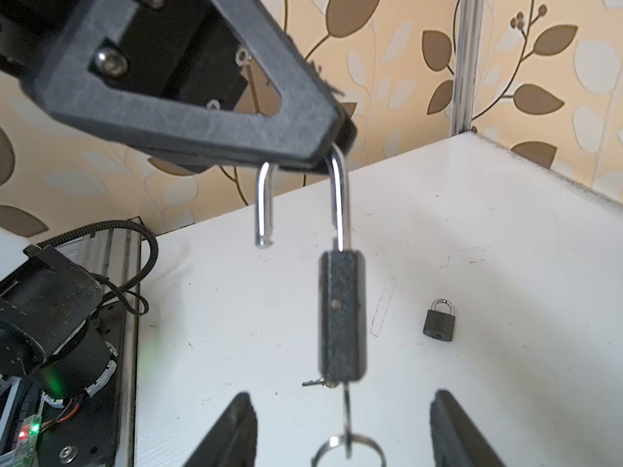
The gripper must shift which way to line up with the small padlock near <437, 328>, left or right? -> Right, as far as I can tell.
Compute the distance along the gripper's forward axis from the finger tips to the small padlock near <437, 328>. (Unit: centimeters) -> The small padlock near <437, 328>: 23.1 cm.
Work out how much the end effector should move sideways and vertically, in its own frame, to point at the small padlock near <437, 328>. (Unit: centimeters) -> It's 10.8 cm to the right and 19.9 cm down in the gripper's frame.
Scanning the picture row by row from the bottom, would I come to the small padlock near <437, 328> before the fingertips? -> No.
